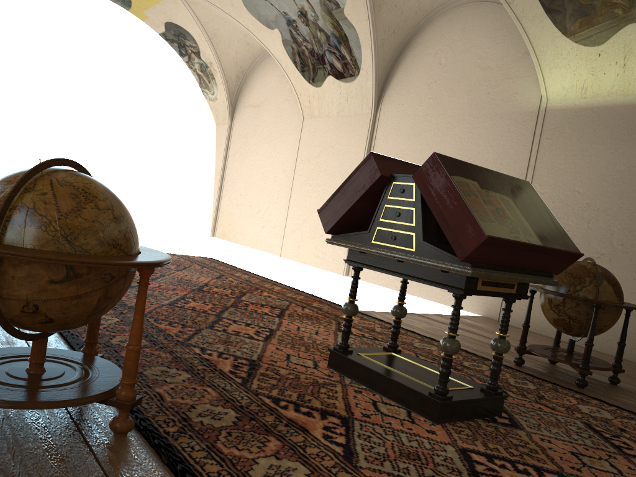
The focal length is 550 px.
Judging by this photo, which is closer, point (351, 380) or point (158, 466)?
point (158, 466)

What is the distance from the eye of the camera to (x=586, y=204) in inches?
368

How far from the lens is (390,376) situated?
4413 mm

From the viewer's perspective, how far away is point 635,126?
8.83m

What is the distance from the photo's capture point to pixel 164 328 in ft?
17.8

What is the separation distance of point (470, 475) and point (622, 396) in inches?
146

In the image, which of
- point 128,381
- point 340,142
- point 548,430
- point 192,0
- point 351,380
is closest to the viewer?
point 128,381

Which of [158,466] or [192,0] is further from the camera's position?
[192,0]

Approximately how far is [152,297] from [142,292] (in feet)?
13.3

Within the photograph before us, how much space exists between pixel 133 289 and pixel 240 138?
13.2 meters

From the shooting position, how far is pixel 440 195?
3.91 metres

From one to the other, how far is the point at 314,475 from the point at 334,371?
2.04 metres

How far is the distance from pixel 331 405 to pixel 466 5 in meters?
10.7

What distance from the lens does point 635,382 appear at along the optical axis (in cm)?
687

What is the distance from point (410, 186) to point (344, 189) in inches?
27.5

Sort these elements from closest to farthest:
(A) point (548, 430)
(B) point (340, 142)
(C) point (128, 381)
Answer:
(C) point (128, 381) < (A) point (548, 430) < (B) point (340, 142)

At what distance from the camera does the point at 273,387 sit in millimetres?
4189

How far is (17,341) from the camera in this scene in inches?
170

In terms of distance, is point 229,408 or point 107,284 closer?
point 107,284

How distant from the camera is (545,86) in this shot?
10079 millimetres

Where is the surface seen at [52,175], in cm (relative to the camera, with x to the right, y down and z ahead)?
(-137, -38, 284)

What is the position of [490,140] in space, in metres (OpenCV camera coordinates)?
(3.49, -2.21, 11.11)

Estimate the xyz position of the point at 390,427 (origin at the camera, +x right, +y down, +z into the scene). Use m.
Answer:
(0.50, 1.22, 3.77)
